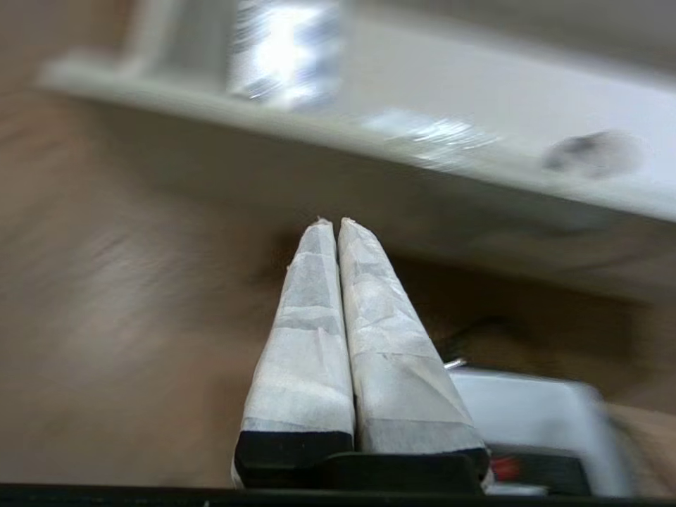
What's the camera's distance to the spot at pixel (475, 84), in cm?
The camera is separated from the spot at pixel (475, 84) by 56.6 cm.
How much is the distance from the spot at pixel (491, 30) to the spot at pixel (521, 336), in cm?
distance from the spot at pixel (491, 30) to the spot at pixel (521, 336) is roughly 58.3 cm
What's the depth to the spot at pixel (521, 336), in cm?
The spot at pixel (521, 336) lies at roughly 93.3 cm from the camera.
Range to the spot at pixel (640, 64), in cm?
From the viewpoint of this photo, the spot at pixel (640, 64) is 61.7 cm away.
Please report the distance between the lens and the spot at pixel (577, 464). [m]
The spot at pixel (577, 464) has a depth from the camera of 0.645 m.
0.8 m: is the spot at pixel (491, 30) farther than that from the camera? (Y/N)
N
